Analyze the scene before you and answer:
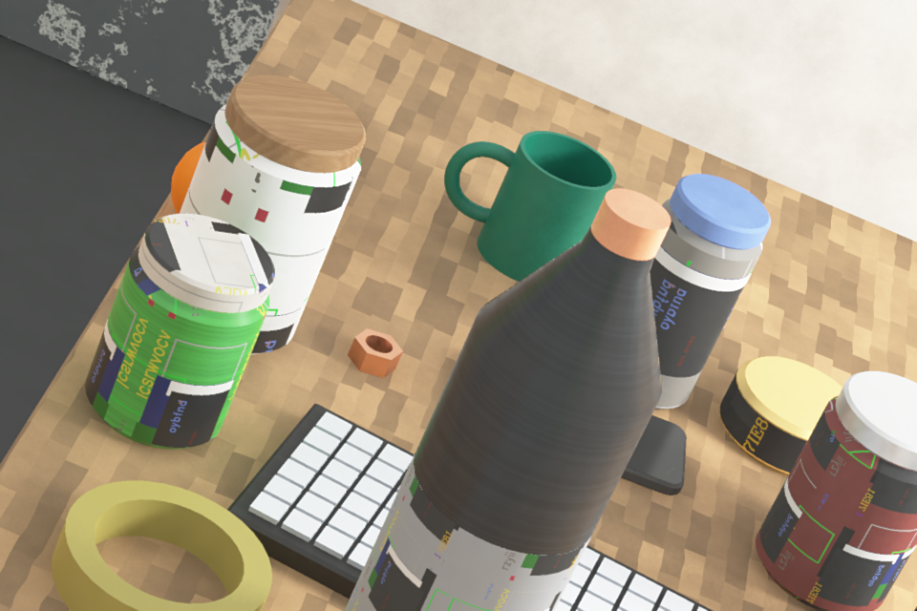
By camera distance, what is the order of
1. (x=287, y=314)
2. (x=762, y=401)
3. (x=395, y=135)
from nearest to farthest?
(x=287, y=314), (x=762, y=401), (x=395, y=135)

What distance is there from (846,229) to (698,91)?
0.147m

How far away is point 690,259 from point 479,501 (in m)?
0.433

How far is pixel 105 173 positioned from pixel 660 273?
5.709 feet

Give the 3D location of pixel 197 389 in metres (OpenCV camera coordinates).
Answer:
(-0.135, 0.043, 1.373)

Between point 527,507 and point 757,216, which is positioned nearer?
point 527,507

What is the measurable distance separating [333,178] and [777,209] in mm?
548

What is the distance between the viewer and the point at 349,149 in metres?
1.441

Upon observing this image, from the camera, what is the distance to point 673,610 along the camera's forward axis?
141.6 cm

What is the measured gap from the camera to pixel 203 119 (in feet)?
11.140

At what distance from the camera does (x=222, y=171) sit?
1.442 metres

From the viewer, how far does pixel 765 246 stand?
6.067 feet

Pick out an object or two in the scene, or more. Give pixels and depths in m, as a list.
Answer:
- can [775, 409]: 1.595 m
- jar [181, 331]: 1.351 m

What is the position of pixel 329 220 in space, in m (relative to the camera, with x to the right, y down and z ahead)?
(-0.071, -0.047, 1.460)

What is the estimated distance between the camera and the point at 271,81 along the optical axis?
57.97 inches

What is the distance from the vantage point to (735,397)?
1.612 metres

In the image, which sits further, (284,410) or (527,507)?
(284,410)

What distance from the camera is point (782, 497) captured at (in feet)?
4.915
